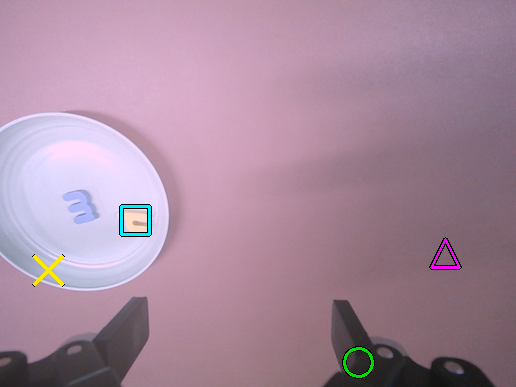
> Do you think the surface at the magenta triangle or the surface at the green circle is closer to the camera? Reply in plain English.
The surface at the magenta triangle and the surface at the green circle differ in depth, and the closer of them is the surface at the green circle.
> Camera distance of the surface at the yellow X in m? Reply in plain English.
From where the picture was taken, the surface at the yellow X is about 0.358 meters away.
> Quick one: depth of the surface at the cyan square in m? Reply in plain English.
The camera sees the surface at the cyan square at a depth of 0.351 meters.
